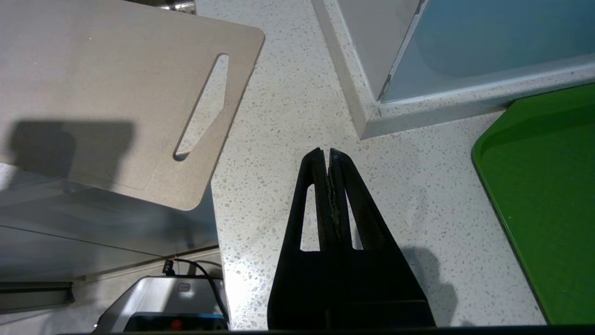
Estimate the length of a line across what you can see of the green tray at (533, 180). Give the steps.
Real size ≈ 18.8 cm
Edges: (533, 97), (533, 290)
Size in the image = 290 - 97 = 193 px
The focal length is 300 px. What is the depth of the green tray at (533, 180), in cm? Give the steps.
Distance from the camera = focal length · real size / size in the image = 300 · 18.8 / 193 = 29.2 cm
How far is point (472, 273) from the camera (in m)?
0.271
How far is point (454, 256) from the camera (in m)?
0.276
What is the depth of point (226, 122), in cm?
32.6
